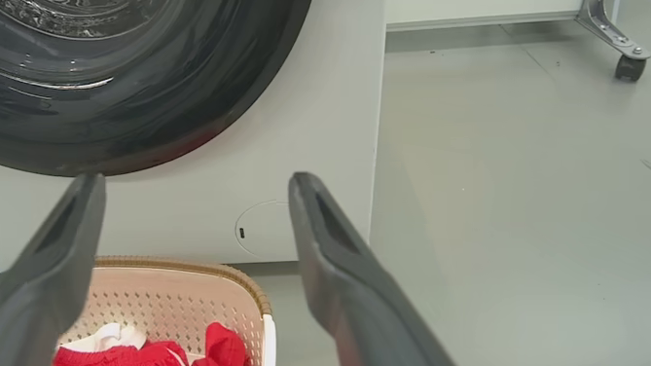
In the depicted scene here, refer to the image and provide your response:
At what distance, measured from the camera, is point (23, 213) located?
0.535 meters

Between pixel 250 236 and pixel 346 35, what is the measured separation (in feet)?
0.891

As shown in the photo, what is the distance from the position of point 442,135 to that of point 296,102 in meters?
0.505

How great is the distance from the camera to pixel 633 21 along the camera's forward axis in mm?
1299

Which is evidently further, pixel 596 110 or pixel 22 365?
pixel 596 110

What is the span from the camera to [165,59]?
1.398 ft

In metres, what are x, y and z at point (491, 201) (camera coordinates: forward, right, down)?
(0.799, 0.245, 0.027)

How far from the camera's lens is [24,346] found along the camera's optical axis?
6.6 cm

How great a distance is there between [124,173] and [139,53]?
15.2 cm

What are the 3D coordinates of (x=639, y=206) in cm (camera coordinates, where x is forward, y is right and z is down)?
(78.7, 43.9, 3.4)

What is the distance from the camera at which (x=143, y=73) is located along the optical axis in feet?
1.415

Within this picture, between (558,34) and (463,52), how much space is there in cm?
23.5

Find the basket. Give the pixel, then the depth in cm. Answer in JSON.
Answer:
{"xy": [175, 300], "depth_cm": 50.2}

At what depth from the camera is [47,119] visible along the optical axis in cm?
43.8

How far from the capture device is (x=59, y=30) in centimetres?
44.0

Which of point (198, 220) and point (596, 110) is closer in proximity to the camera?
point (198, 220)

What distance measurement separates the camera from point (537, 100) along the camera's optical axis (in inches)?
40.52
